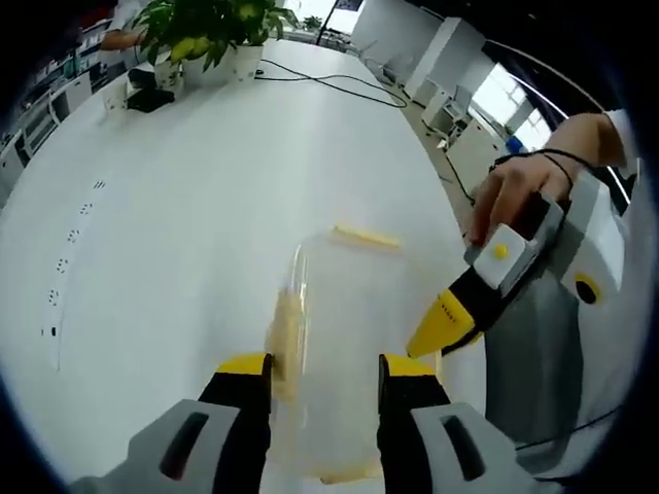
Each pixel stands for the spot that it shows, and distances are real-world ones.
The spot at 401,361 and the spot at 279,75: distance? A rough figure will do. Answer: Close to 0.69 m.
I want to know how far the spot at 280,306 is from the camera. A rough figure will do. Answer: The depth is 0.19 m.
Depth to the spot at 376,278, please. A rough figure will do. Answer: 0.24 m.
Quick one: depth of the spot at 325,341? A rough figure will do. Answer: Looks like 0.19 m.
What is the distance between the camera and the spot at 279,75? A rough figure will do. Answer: 0.45 m.
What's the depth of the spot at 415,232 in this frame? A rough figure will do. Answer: Looks like 0.29 m.
